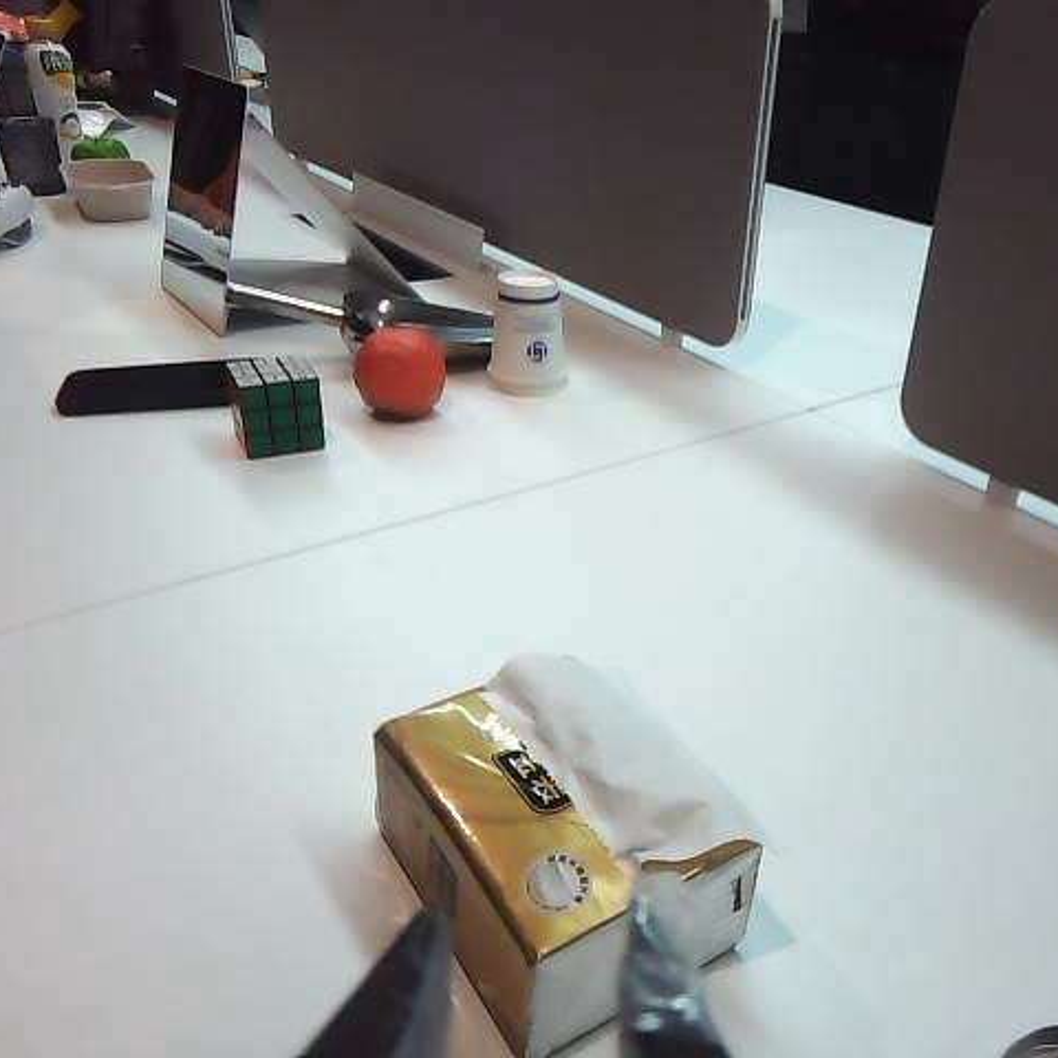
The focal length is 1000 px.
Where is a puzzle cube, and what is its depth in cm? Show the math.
Position in the image: (274, 395)
Edge pixels: (270, 358), (281, 453)
Size in the image = sqrt((281 - 270)**2 + (453 - 358)**2) = 96 px
Physical size ~ 7.2 cm
Depth = focal length * physical size / size in the image = 1000 * 7.2 / 96 = 75.0 cm
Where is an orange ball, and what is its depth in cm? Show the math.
Position in the image: (400, 364)
Edge pixels: (353, 372), (444, 372)
Size in the image = 444 - 353 = 91 px
Physical size ~ 7.1 cm
Depth = focal length * physical size / size in the image = 1000 * 7.1 / 91 = 78.0 cm
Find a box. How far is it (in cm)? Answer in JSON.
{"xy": [494, 843], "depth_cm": 36.0}
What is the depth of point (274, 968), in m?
0.382
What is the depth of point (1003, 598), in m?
0.643
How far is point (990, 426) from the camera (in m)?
0.738
